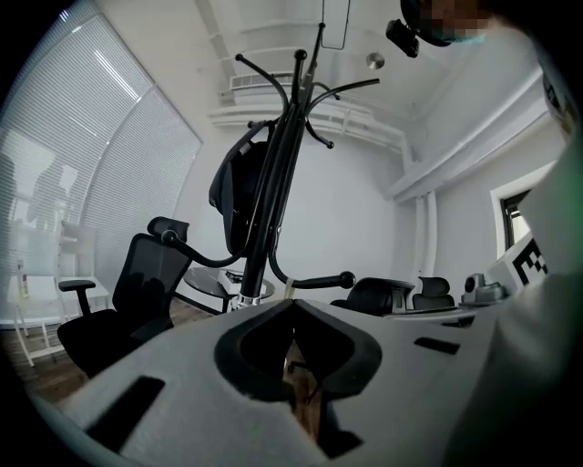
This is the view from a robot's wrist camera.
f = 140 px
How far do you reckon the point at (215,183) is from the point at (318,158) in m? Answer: A string stretched from the point at (215,183) to the point at (318,158) would measure 1.89 m.
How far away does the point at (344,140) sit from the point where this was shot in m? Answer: The z-distance from the camera to the point at (344,140) is 1.77 m.
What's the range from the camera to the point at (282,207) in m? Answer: From where the picture was taken, the point at (282,207) is about 0.21 m away.
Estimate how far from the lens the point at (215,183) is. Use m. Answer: The scene depth at the point at (215,183) is 0.21 m.
